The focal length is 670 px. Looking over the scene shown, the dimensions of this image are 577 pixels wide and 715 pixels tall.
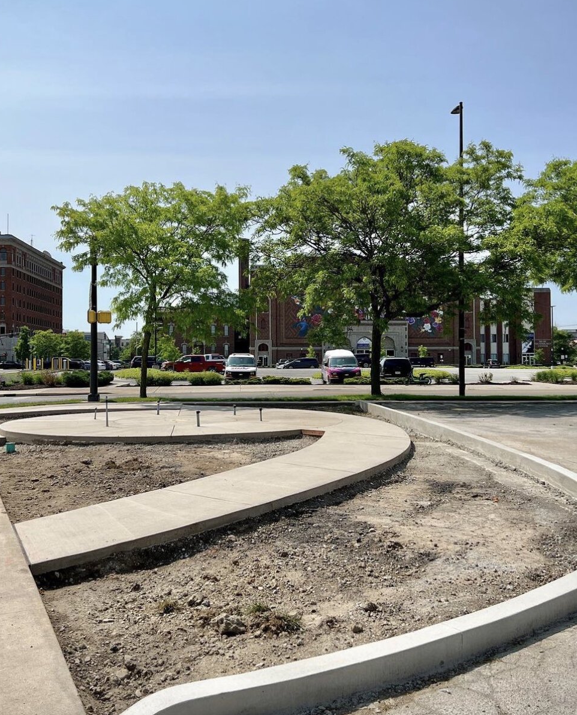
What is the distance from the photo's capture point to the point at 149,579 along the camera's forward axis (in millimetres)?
5300

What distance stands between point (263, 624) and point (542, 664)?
65.5 inches

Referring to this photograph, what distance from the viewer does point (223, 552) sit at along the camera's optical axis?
5.89 m

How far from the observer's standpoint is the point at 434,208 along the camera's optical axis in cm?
2323

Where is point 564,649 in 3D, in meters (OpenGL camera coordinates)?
(1.67, -1.76, -4.08)

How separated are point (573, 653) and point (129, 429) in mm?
10719

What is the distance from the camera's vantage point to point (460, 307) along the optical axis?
2318 centimetres

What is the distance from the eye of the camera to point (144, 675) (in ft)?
12.1

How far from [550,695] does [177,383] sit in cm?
3566

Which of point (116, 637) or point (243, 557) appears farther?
point (243, 557)

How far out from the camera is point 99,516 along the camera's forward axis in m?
6.59

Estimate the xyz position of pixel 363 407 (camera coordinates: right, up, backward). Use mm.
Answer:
(2233, -1482, -20039)

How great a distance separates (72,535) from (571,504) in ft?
18.0

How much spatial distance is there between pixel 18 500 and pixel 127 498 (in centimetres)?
148

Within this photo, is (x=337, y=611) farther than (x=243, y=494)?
No

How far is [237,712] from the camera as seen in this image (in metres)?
3.27

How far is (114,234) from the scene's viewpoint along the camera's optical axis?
24106mm

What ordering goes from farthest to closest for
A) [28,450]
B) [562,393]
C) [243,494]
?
[562,393], [28,450], [243,494]

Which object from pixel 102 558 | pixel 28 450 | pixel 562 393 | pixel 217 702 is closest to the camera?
pixel 217 702

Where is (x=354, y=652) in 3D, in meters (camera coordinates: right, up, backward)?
(0.36, -1.62, -3.69)

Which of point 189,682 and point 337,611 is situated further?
point 337,611

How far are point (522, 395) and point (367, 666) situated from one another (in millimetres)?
25489

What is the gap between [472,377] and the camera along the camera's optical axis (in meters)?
47.4
